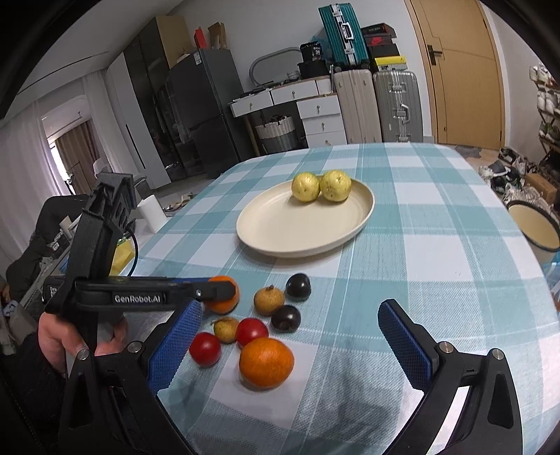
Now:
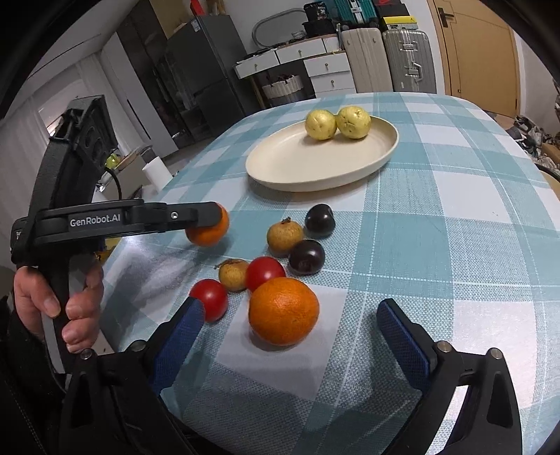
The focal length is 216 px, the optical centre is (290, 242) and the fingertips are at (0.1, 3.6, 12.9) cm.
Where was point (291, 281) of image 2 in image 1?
[272, 341]
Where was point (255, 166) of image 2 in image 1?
[244, 229]
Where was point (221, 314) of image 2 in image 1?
[216, 361]
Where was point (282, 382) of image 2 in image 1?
[264, 415]
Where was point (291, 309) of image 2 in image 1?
[271, 363]
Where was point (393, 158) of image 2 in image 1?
[369, 223]
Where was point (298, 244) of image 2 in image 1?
[279, 309]
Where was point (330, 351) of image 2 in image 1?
[302, 393]
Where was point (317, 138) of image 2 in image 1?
[302, 200]
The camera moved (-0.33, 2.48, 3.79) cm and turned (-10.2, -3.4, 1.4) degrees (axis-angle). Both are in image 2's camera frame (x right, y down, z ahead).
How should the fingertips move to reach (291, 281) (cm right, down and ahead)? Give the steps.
Match in image 1: (272, 341)
Lens distortion: too large to triangulate
Depth by eye: about 12.4 cm
Right of the camera = (x - centre x) * depth / focal length = (291 - 290) * 12.4 / 216 = 0.1 cm
Down from the camera = (y - centre y) * depth / focal length = (281 - 242) * 12.4 / 216 = 2.2 cm
Offset = (right, down, depth) - fingertips = (0.1, 2.2, 12.4) - (0.1, 3.6, 12.9) = (0.0, -1.4, -0.5) cm
Is that point where the fingertips would close? maybe
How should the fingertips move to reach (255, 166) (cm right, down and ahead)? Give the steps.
Match in image 1: (244, 229)
Lens distortion: too large to triangulate
Depth by eye: about 27.7 cm
Right of the camera: about -4.7 cm
Down from the camera: about -10.2 cm
Offset = (right, down, depth) - fingertips = (-4.7, -10.2, 27.7) - (0.1, 3.6, 12.9) = (-4.8, -13.8, 14.8) cm
Is that point where the fingertips would close? no
